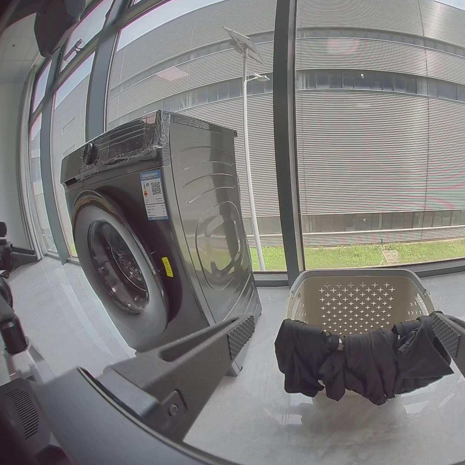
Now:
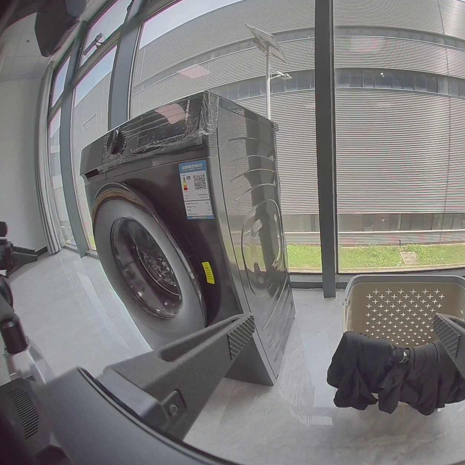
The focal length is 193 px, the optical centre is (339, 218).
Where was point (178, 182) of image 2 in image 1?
[140, 188]
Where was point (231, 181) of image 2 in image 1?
[183, 187]
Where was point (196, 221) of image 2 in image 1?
[155, 222]
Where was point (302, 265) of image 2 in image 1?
[271, 265]
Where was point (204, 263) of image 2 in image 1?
[163, 259]
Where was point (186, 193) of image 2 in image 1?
[146, 198]
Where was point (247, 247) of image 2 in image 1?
[202, 247]
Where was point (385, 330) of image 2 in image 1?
[341, 323]
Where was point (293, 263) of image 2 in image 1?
[262, 263]
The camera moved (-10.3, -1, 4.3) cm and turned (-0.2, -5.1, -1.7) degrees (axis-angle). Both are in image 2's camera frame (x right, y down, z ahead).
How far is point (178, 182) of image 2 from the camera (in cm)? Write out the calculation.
Match in image 1: (140, 188)
Lens distortion: too large to triangulate
Estimated depth ≈ 29.4 cm
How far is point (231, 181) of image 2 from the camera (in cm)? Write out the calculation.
Match in image 1: (183, 187)
Lens distortion: too large to triangulate
Estimated depth ≈ 35.9 cm
